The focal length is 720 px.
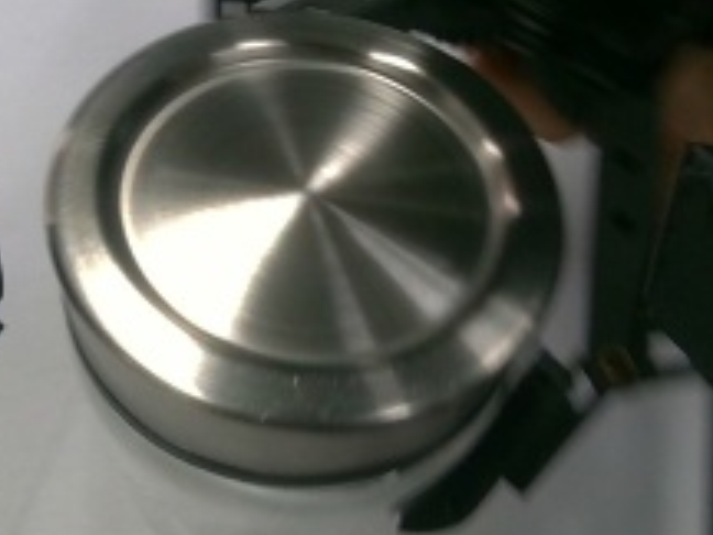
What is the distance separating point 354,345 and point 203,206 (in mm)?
34

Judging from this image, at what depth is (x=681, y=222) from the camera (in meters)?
0.09

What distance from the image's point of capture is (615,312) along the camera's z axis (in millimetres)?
139

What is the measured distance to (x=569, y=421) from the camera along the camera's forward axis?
0.14m

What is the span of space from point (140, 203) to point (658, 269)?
0.08 metres

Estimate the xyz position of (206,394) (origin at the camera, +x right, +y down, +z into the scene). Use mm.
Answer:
(-22, 19, 104)

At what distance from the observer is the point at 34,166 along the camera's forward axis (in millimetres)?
265

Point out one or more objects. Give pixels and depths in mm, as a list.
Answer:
- lid (308, 229): 118 mm

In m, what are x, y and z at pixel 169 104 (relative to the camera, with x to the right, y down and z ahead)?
(-0.033, -0.029, 0.125)

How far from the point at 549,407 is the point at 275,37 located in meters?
0.09

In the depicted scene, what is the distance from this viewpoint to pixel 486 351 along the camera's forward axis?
0.377 feet

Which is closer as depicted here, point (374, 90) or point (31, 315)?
point (374, 90)

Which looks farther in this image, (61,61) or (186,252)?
(61,61)

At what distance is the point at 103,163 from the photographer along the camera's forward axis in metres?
0.12

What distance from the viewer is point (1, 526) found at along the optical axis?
0.689 feet

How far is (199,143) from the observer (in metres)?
0.12

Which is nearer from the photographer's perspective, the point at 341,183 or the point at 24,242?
the point at 341,183

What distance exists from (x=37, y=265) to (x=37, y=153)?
0.05 meters
